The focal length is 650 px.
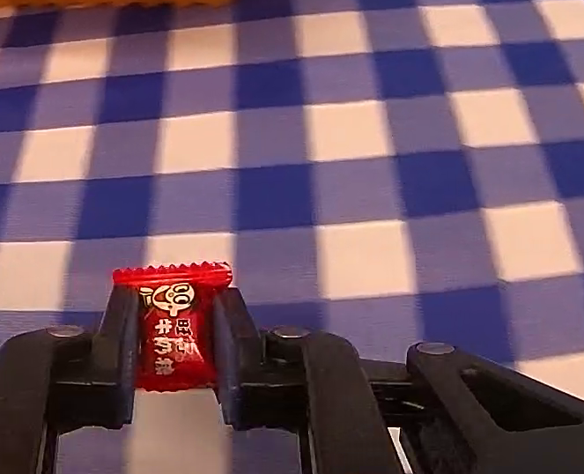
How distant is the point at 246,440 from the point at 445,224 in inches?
3.66

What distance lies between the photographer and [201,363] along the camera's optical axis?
0.131 meters

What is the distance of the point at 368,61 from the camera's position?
0.257 meters

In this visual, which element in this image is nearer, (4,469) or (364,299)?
(4,469)

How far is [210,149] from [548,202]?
12.2 centimetres

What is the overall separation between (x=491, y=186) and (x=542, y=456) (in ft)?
0.537

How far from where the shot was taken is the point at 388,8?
27.6 cm

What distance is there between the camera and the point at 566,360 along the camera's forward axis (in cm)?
18.3

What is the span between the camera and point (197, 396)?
0.604 ft

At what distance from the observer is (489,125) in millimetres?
235

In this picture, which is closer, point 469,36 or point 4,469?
point 4,469

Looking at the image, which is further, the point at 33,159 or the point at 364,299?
the point at 33,159

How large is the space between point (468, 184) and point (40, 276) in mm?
148

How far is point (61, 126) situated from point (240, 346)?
17.9 cm

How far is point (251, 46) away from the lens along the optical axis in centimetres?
26.7

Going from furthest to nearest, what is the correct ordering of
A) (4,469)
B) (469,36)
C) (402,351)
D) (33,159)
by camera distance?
(469,36)
(33,159)
(402,351)
(4,469)

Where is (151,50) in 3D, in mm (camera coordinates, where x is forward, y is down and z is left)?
(269, -79, 60)

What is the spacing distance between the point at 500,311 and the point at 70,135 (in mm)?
170

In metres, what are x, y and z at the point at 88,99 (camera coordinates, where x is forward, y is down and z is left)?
(0.255, -0.056, 0.083)

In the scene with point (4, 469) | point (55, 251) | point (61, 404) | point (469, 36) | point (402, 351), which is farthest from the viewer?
point (469, 36)

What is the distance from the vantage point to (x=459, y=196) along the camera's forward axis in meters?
0.219

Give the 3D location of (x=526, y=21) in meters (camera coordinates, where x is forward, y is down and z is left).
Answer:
(0.267, -0.090, -0.106)

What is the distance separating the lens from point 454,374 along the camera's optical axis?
3.44 inches
